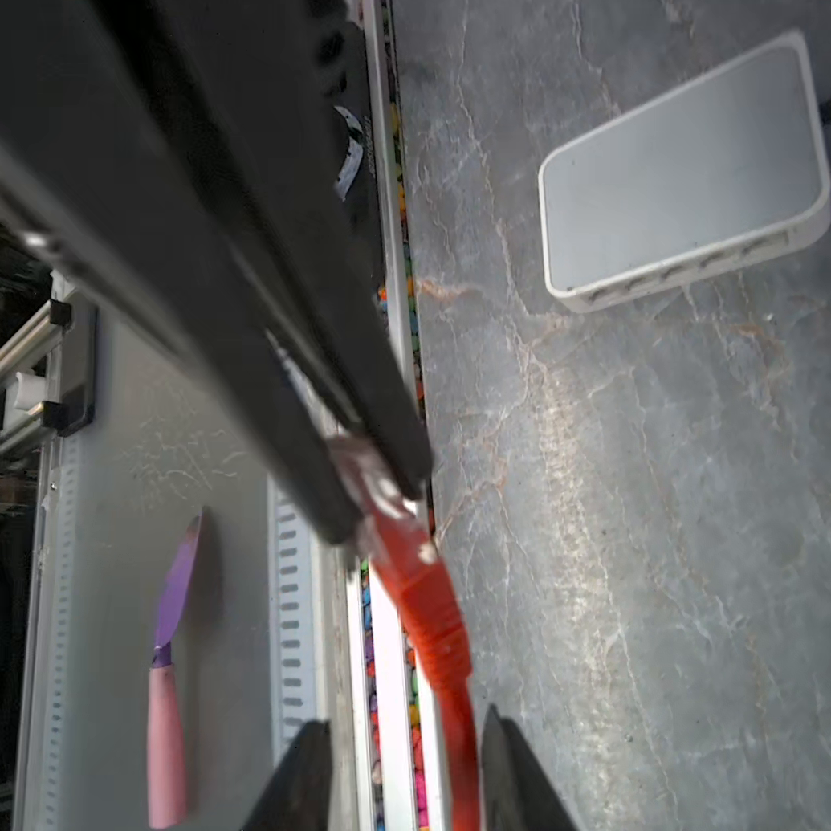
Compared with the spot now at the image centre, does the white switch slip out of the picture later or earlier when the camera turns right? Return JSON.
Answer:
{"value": "later"}
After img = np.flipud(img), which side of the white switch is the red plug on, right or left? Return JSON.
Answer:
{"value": "left"}
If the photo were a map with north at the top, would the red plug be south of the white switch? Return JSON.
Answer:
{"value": "yes"}
